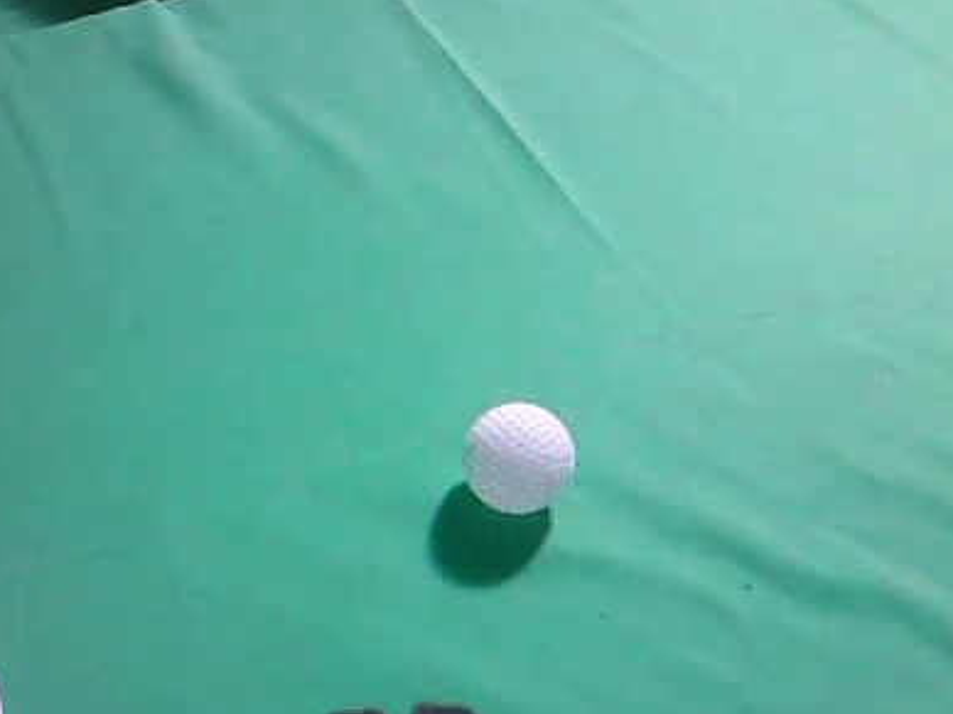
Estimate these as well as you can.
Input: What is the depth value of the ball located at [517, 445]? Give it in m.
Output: Depth: 0.416 m.
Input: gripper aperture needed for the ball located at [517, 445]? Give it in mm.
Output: It's about 38 mm across.
